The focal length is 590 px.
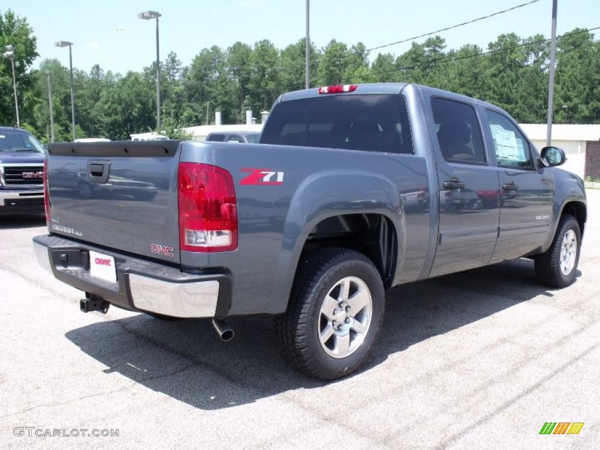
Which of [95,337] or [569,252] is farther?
[569,252]

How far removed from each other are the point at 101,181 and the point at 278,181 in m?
1.13

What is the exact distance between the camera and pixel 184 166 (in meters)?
3.00

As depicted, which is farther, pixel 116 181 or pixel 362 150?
pixel 362 150

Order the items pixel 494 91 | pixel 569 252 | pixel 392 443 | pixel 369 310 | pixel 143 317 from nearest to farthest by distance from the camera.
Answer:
pixel 392 443
pixel 369 310
pixel 143 317
pixel 569 252
pixel 494 91

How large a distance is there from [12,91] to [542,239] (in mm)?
45996

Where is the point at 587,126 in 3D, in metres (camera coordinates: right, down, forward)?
(19.45, -6.68, 39.81)

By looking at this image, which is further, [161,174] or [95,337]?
[95,337]

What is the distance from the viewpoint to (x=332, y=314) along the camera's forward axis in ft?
12.0

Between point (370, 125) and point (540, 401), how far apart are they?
2.29m

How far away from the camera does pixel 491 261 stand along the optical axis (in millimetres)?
5129

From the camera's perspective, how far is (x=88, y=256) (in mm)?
3680

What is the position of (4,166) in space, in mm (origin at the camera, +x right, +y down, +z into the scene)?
(-5151, -1018, 10273)

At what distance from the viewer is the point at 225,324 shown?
10.8 ft

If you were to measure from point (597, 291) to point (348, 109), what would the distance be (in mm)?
3565

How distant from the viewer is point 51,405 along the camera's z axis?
130 inches

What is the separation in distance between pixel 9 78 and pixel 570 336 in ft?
154

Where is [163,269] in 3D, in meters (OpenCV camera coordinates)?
(-0.73, 0.24, 3.12)

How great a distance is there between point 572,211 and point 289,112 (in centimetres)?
351

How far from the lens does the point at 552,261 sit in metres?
6.12

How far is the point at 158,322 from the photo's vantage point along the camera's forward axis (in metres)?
4.84

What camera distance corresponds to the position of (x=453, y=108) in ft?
15.6

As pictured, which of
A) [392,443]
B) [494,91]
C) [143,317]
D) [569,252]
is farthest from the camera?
[494,91]
